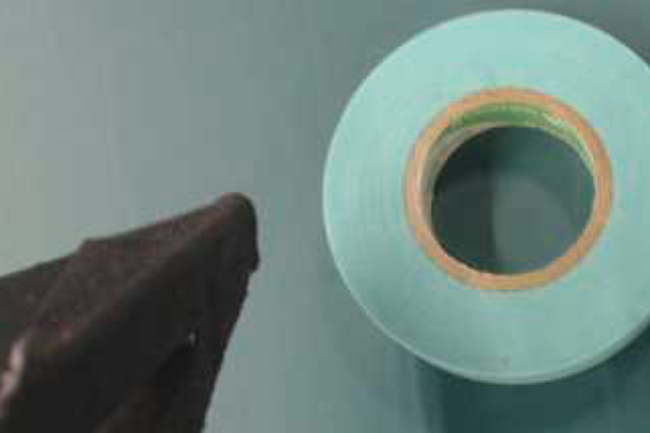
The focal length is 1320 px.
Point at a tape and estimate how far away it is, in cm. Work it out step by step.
Position in the image: (491, 69)
Edge pixels: (427, 360), (593, 29)
Apparent size = sqrt((593 - 427)^2 + (360 - 29)^2) = 370 px
Real size: about 5.3 cm
Distance = focal length * real size / apparent size = 1320 * 5.3 / 370 = 18.9 cm
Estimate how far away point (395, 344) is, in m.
0.194
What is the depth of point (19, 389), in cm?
9.1
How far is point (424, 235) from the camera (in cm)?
18.5
